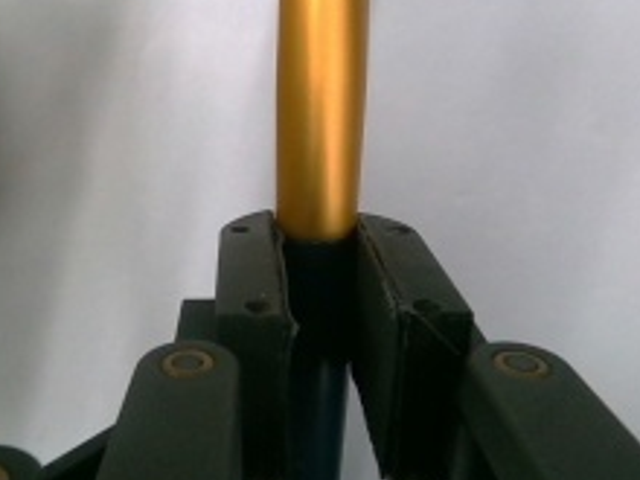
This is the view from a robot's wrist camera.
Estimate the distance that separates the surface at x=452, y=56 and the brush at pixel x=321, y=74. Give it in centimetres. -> Approx. 8.7 cm.
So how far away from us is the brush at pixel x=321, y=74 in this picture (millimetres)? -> Approx. 79 mm.
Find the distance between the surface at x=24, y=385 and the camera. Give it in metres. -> Approx. 0.149 m.
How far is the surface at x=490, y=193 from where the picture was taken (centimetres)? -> Approx. 16.3 cm.
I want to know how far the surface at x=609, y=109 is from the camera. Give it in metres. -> Approx. 0.165 m.
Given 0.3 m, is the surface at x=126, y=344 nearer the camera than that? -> Yes.
